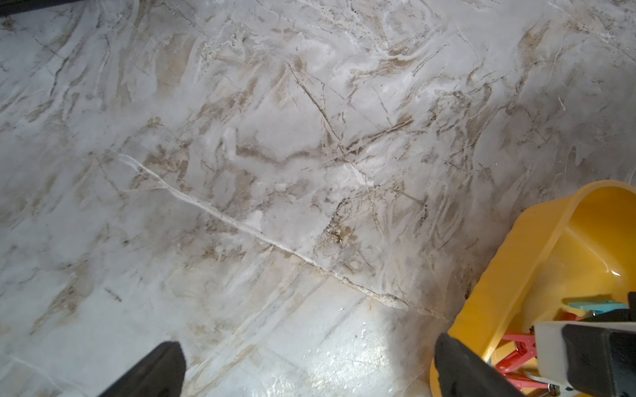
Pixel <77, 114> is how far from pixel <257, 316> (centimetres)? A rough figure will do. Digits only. 23
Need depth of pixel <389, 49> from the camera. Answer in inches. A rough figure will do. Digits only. 11
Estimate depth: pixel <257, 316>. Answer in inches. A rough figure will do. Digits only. 9
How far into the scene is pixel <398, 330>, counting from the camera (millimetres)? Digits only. 247
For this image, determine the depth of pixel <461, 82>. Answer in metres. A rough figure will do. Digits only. 0.29
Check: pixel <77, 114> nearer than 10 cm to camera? No.
